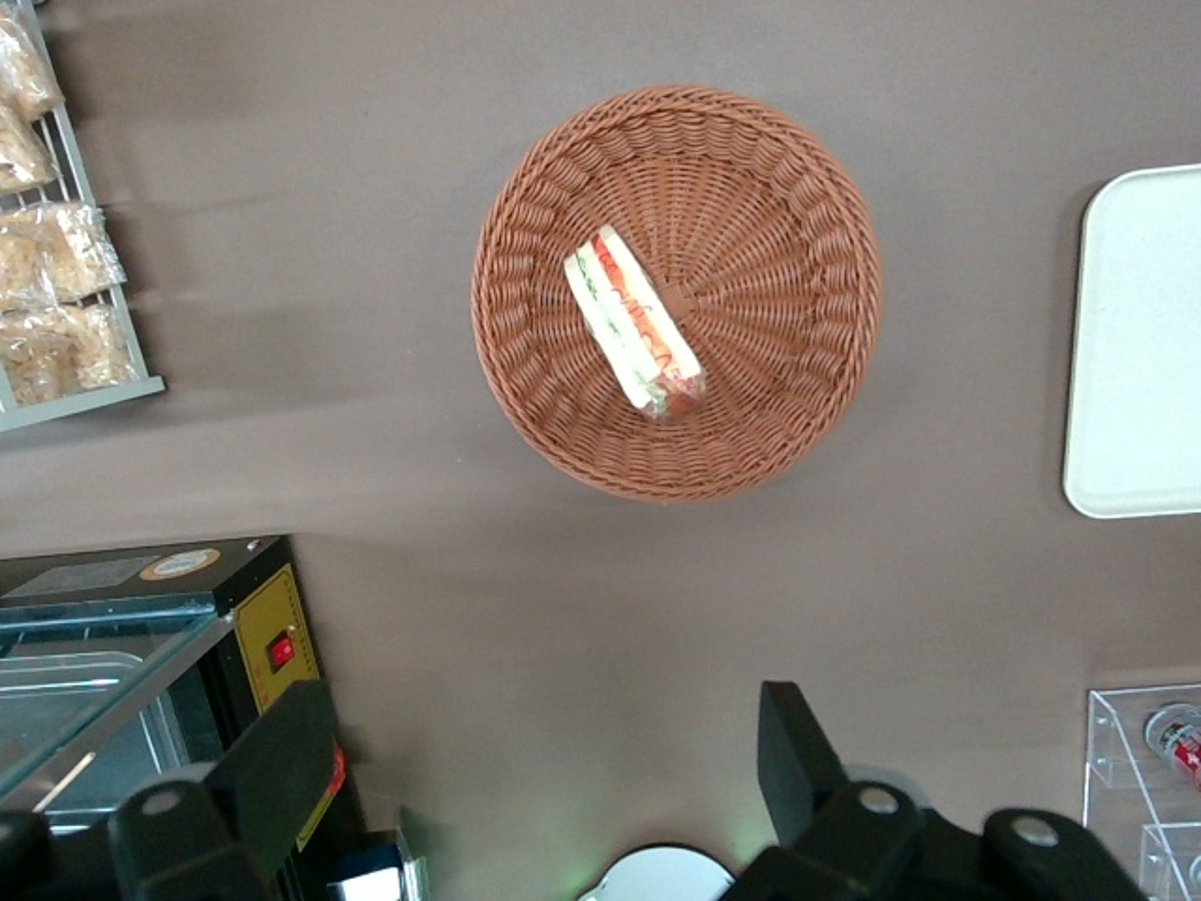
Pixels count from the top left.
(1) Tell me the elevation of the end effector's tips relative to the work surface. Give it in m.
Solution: 0.447 m
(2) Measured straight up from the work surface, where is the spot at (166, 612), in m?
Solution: 0.125 m
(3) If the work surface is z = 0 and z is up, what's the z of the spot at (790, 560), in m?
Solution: 0.000 m
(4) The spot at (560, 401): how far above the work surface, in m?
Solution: 0.020 m
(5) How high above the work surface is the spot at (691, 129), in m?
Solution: 0.040 m
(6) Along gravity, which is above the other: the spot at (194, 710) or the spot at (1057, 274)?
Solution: the spot at (194, 710)
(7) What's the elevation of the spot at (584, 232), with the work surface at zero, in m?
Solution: 0.016 m
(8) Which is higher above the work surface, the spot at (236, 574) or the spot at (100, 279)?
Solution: the spot at (236, 574)
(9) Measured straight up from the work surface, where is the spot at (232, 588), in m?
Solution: 0.100 m
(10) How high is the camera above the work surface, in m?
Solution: 0.589 m
